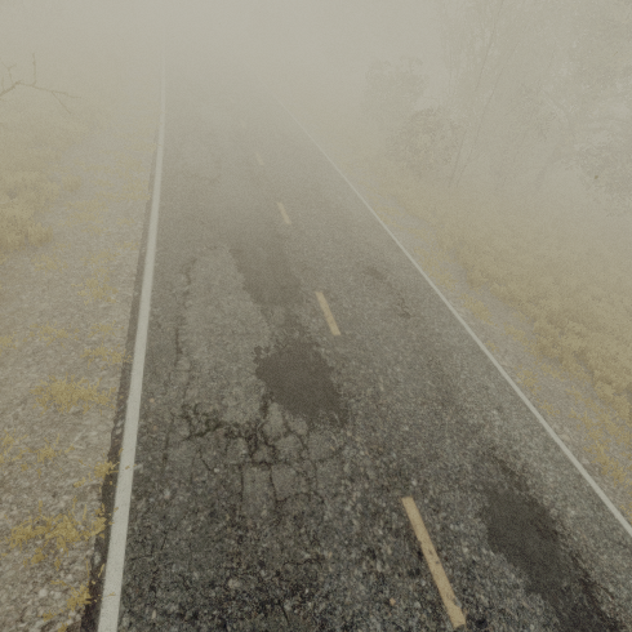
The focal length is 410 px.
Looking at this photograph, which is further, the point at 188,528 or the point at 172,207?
the point at 172,207

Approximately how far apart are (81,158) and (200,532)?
42.0ft

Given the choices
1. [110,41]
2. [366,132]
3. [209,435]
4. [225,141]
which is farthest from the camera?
[110,41]

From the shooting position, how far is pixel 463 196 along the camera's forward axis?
1891cm

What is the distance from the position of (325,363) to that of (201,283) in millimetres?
3363

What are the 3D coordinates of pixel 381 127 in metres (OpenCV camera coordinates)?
(4.17, -12.00, 24.89)

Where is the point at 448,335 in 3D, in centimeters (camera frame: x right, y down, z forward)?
(313, 44, 954)

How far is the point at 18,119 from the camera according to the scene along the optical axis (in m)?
14.0

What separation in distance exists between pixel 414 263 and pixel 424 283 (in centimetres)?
107

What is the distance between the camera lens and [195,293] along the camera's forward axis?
8.87 metres

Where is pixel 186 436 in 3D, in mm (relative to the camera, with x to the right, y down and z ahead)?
(-1821, 1691, 6270)

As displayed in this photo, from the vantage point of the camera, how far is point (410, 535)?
565cm

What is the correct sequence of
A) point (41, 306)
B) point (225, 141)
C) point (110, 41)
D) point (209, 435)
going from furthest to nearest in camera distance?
point (110, 41)
point (225, 141)
point (41, 306)
point (209, 435)

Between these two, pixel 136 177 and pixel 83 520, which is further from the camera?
pixel 136 177

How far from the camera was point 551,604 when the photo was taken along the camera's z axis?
209 inches

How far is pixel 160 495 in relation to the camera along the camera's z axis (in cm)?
559

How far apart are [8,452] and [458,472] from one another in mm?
6279

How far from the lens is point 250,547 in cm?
525

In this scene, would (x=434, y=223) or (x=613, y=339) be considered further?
(x=434, y=223)

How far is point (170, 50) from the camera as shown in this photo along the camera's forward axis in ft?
110

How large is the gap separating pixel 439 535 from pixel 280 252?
24.2ft

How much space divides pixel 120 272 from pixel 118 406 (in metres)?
3.70
